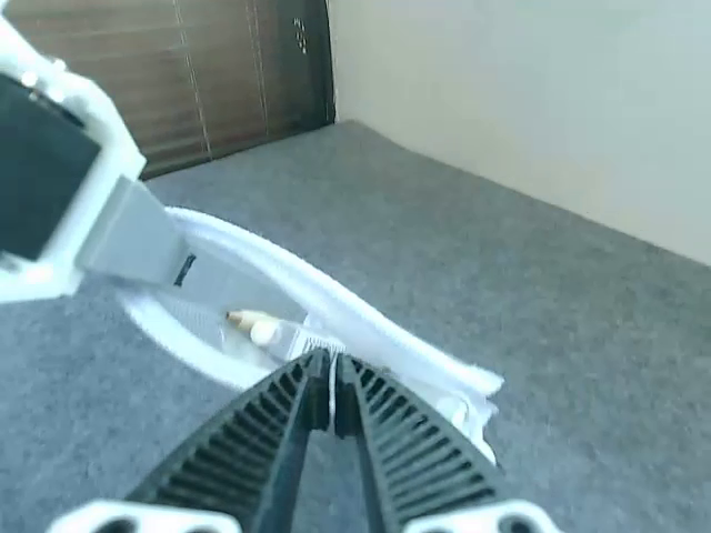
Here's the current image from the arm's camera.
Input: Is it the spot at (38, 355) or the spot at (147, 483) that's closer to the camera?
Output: spot at (147, 483)
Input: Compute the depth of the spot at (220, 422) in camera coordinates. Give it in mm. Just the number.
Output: 96
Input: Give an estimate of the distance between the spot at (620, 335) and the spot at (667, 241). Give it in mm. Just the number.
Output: 144
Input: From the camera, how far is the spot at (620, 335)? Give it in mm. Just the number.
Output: 361
